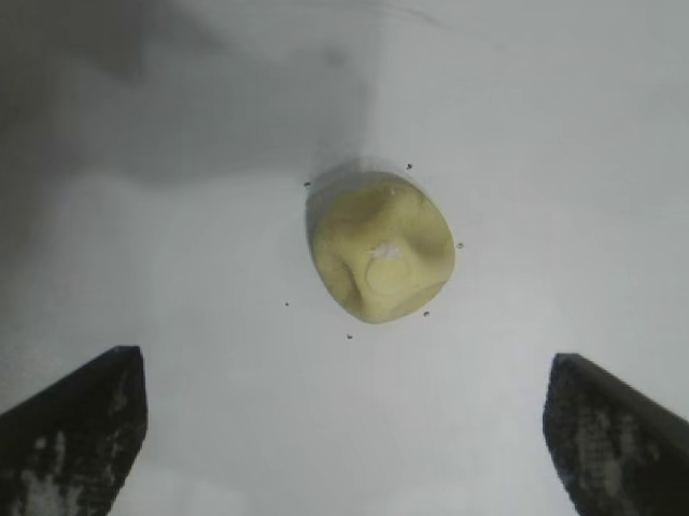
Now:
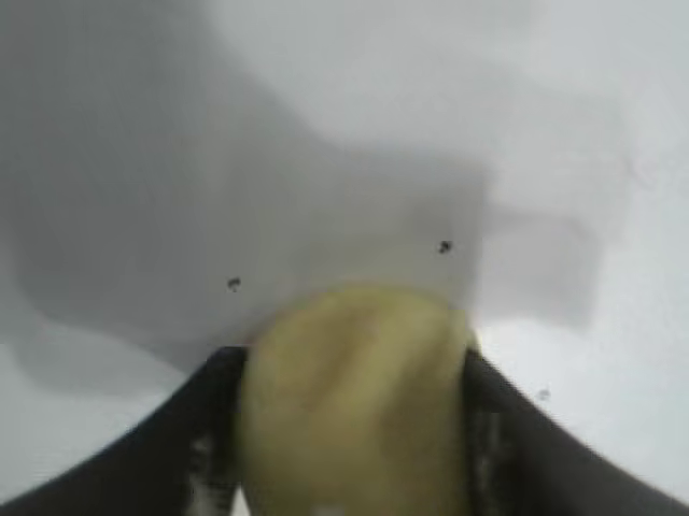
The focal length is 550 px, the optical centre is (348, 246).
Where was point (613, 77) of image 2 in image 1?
[489, 84]
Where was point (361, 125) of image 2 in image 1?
[375, 103]
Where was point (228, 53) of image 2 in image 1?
[316, 70]
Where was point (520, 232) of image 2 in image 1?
[450, 156]
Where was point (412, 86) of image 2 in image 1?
[399, 86]
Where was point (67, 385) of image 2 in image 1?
[228, 229]
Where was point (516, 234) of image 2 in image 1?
[448, 157]
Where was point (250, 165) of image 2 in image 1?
[323, 121]
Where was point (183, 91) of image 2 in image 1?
[295, 87]
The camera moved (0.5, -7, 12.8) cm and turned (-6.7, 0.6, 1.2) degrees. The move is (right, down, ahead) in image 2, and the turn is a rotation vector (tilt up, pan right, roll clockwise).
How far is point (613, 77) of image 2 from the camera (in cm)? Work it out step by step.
In image 1: (489, 84)
Lens distortion: small
With the camera's turn undone = (489, 84) rotated by (6.7, -0.6, -1.2) degrees = (485, 9)
Parallax in x = 485 − 613 = -128 px
Pixels from centre = 485 − 348 = 137 px
Depth = (focal length × move right − pixels from centre × move ahead) ÷ parallax = (550 × 0.5 − 137 × 12.8) ÷ (-128) = (275 − 1753.6) ÷ (-128) = -1478.6 ÷ (-128) = 11.6 cm
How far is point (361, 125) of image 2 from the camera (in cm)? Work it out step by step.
In image 1: (375, 103)
Lens distortion: small
With the camera's turn undone = (375, 103) rotated by (6.7, -0.6, -1.2) degrees = (366, 31)
Parallax in y = 31 − 125 = -94 px
Pixels from centre = 31 − 246 = -215 px
Depth = (focal length × move down − pixels from centre × move ahead) ÷ parallax = (550 × (-7) − (-215) × 12.8) ÷ (-94) = (-3850 − (-2752)) ÷ (-94) = -1098 ÷ (-94) = 11.7 cm
